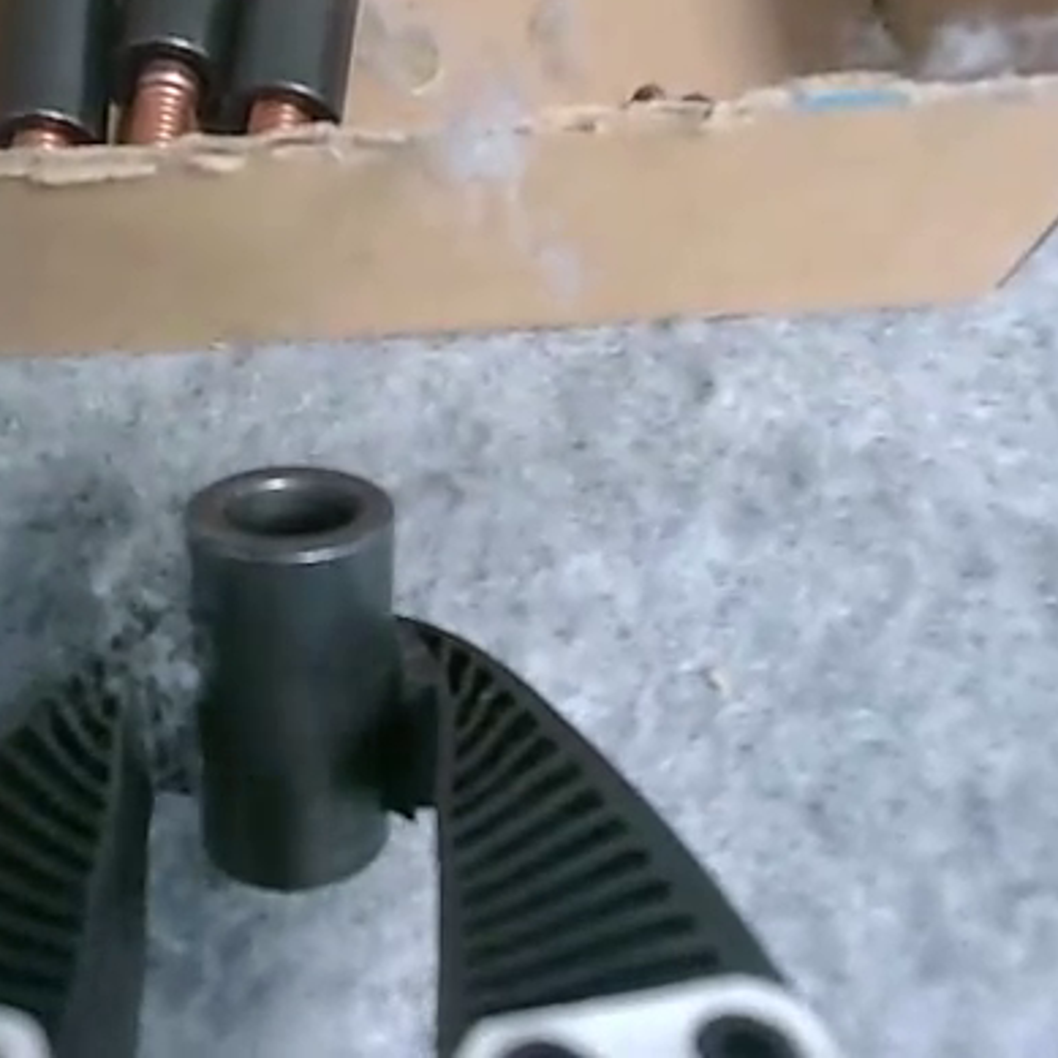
- Tell me the actual length of the black sleeve.
- 0.039 m
- Could a parallel gripper set to 0.03 m close around the black sleeve? Write 1 for yes and 0 for no.
- 1
- Looking at this photo, what's the depth of the black sleeve?
- 0.105 m
